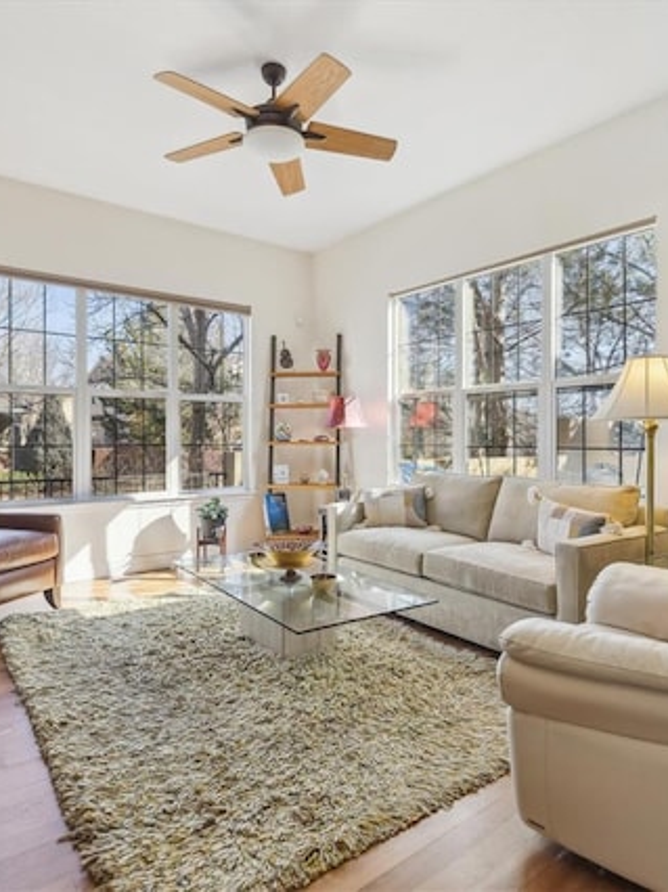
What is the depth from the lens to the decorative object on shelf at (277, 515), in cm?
524.2
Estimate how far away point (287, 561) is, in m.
2.936
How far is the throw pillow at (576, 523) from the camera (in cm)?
307.0
